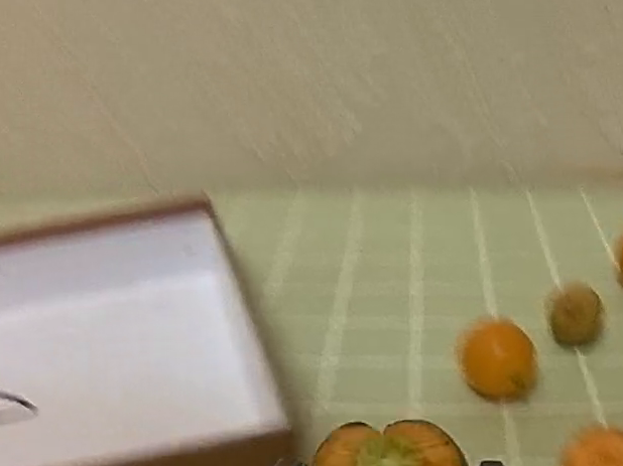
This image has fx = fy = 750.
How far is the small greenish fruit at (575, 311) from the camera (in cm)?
34.6
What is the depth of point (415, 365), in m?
0.333
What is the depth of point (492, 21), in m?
0.488
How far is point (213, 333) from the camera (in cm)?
35.2
